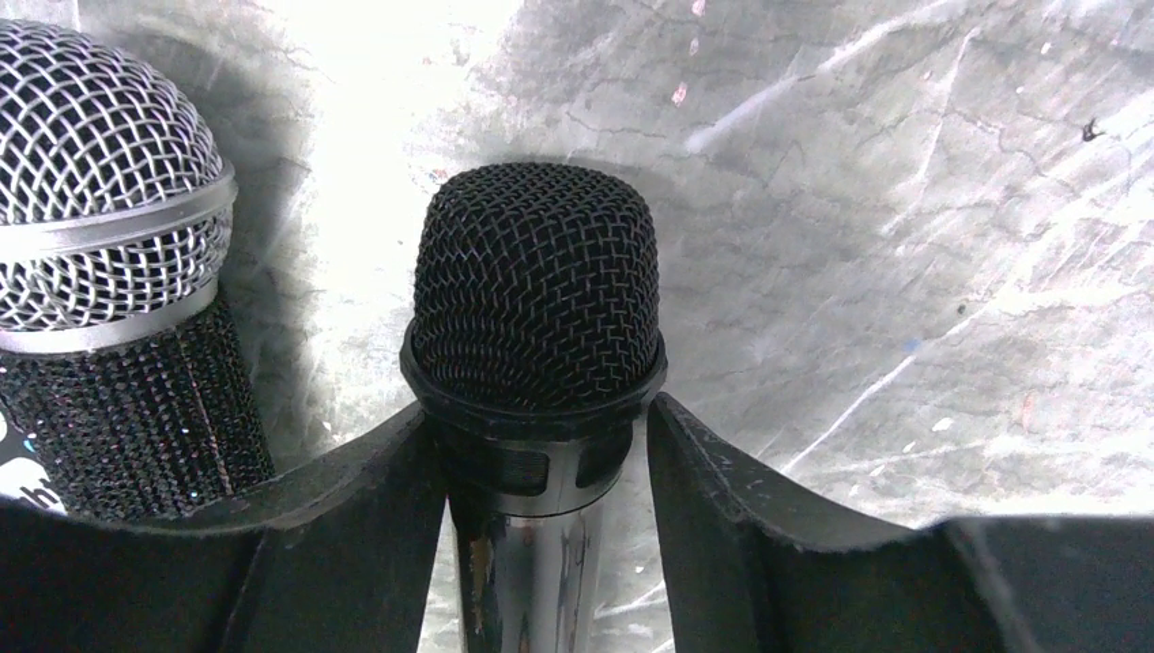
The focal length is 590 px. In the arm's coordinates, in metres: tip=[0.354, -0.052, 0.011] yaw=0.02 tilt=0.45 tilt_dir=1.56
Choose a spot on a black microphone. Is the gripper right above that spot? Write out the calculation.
Black microphone: at (535, 347)
Spot straight below the gripper: (551, 399)
Error right in the image ~ -0.001 m
Error up in the image ~ 0.038 m
Image right, in the arm's axes = (cos(yaw), sin(yaw)) = (cos(0.02), sin(0.02)) = (1.000, 0.020)
Image up, in the arm's axes = (-sin(yaw), cos(yaw)) = (-0.020, 1.000)
Move = error right * image right + error up * image up = -0.001 * (1.000, 0.020) + 0.038 * (-0.020, 1.000) = (-0.002, 0.038) m
Goal = tip + move = (0.354, -0.052) + (-0.002, 0.038) = (0.352, -0.014) m
Distance to move = sqrt((-0.002)**2 + 0.038**2) = 0.038 m
Lined up (within 0.02 m)? 0.038 >= 0.02, so no
